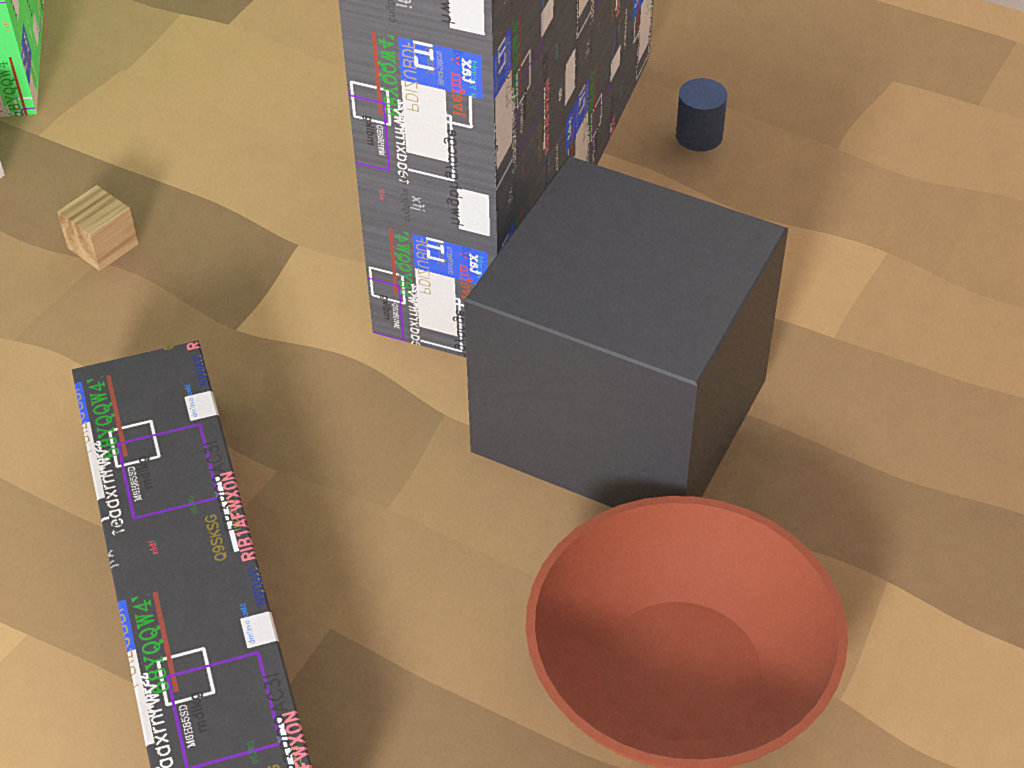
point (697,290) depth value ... 23 inches
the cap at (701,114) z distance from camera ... 29 inches
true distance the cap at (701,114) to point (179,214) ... 9 inches
